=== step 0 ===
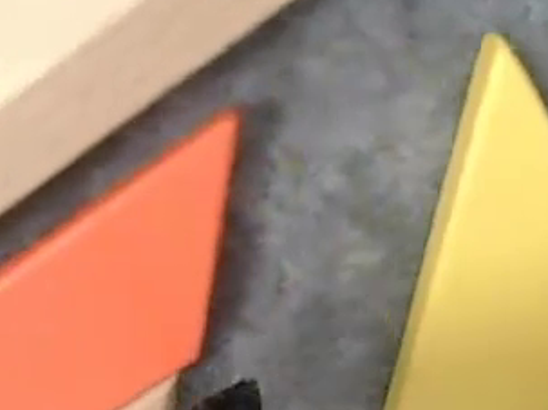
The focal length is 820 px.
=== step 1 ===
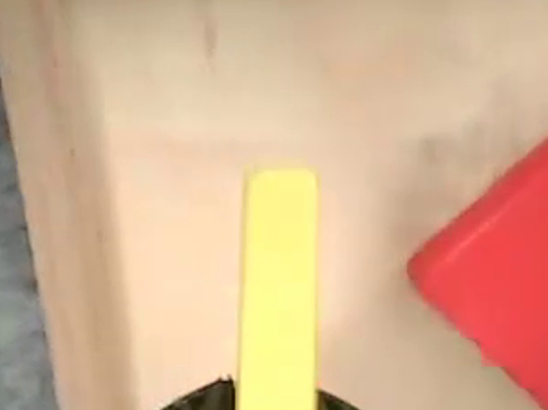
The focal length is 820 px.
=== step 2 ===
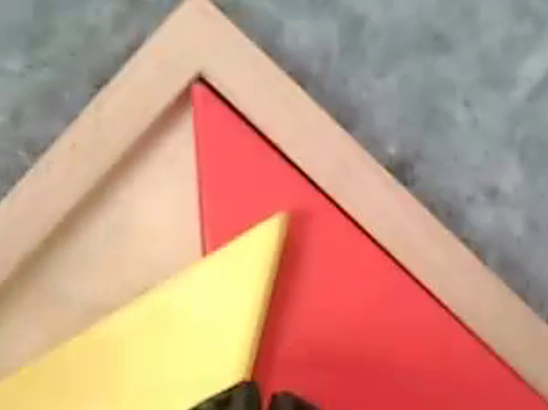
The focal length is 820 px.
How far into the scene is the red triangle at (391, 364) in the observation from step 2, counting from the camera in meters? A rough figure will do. Somewhere near 0.14 metres.
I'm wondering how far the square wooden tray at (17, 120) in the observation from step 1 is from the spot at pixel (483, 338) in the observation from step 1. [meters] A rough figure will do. approx 0.08 metres
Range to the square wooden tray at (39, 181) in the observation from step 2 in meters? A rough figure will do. The depth is 0.14 metres.
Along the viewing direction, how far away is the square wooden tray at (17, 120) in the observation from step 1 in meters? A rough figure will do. Roughly 0.13 metres.
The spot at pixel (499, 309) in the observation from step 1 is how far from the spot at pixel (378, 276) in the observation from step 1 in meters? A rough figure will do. Best guess: 0.02 metres.
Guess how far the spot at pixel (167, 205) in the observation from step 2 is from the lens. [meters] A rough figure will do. Somewhere near 0.14 metres.
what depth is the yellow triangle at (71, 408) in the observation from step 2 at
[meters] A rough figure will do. Depth: 0.13 metres.
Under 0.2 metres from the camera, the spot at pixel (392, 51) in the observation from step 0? Yes
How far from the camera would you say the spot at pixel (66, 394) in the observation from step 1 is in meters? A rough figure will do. That's 0.15 metres.
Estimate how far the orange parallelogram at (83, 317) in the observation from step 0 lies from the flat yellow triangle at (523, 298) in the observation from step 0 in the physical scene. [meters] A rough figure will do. I get 0.06 metres.
